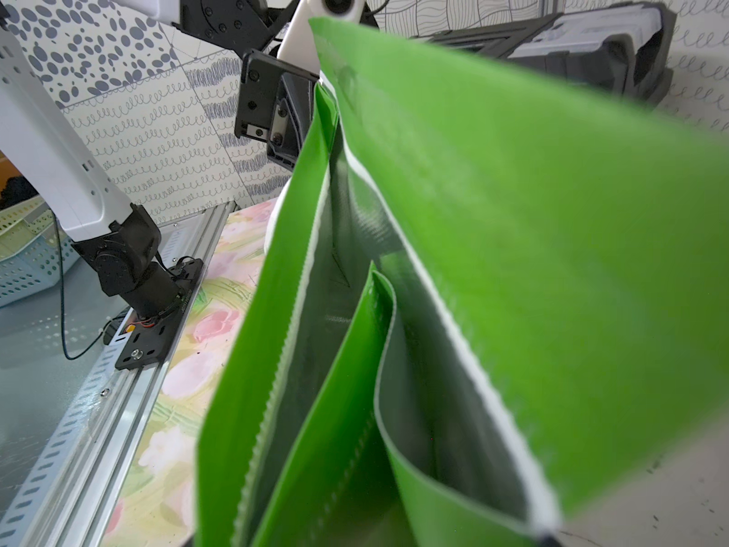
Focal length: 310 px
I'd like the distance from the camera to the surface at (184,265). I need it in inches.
21.6 inches
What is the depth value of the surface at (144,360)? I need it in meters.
0.411 meters
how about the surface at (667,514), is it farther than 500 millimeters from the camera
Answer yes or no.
No
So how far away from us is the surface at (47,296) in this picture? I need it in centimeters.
62.1 centimeters
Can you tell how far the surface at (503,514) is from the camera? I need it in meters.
0.067 meters
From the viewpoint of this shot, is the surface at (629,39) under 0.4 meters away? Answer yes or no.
Yes
